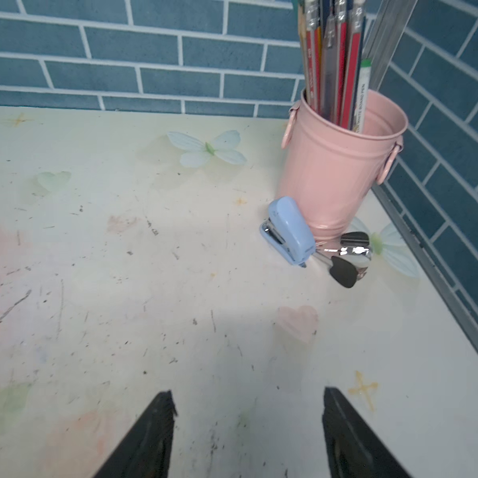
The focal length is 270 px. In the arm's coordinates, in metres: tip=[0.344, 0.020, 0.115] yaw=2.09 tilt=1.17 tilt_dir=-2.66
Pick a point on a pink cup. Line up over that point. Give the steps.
Pink cup: pixel (339, 165)
Going straight down, the gripper lands at: (227, 444)
Error right in the image ~ 0.087 m
Error up in the image ~ 0.181 m
Image right, in the arm's axes = (cos(yaw), sin(yaw)) = (cos(2.09), sin(2.09)) = (-0.496, 0.868)
Image up, in the arm's axes = (-sin(yaw), cos(yaw)) = (-0.868, -0.496)
Move = error right * image right + error up * image up = 0.087 * (-0.496, 0.868) + 0.181 * (-0.868, -0.496) = (-0.200, -0.014) m
Goal = tip + move = (0.344, 0.020) + (-0.200, -0.014) = (0.144, 0.006) m
Length of the move = sqrt((-0.200)**2 + (-0.014)**2) = 0.200 m
Lined up to begin with (within 0.02 m)? 0.200 >= 0.02, so no
